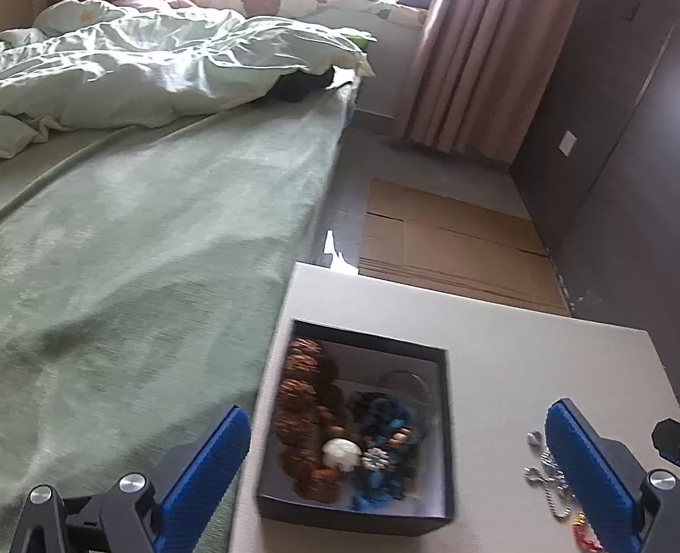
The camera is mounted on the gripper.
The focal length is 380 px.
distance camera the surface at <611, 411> 0.278 m
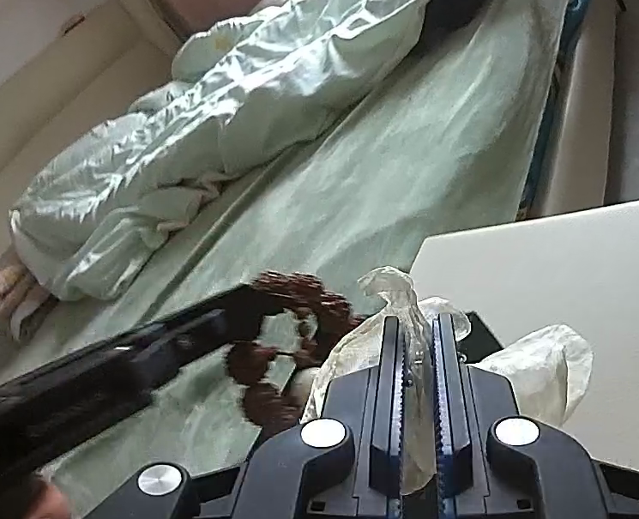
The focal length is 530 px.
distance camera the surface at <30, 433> 0.117 m
